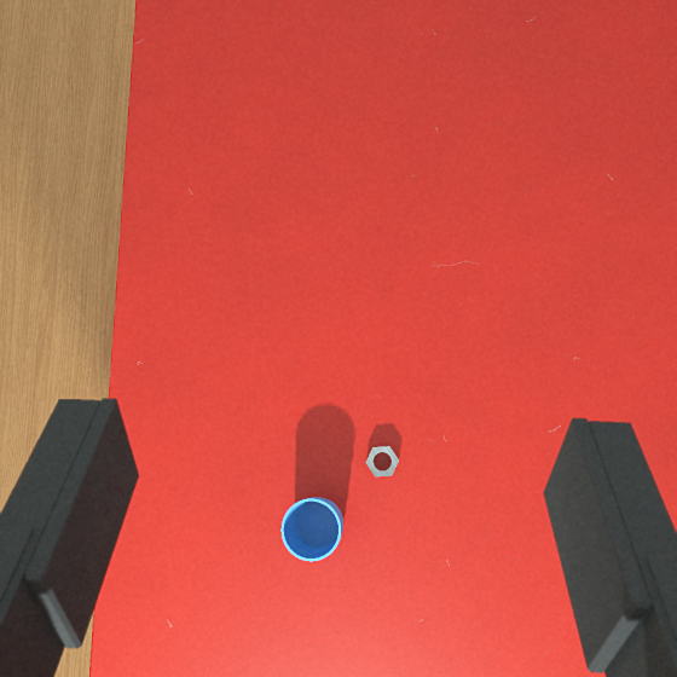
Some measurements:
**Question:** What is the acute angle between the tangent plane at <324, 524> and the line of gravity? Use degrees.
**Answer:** 90

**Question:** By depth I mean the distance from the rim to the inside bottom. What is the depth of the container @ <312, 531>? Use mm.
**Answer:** 35

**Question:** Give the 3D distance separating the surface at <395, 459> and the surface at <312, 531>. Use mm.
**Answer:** 73

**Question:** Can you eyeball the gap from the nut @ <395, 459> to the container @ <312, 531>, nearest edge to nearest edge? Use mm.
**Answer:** 32

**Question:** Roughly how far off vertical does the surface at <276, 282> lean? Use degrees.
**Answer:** 90

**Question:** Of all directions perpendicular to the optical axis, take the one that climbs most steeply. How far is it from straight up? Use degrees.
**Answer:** 78

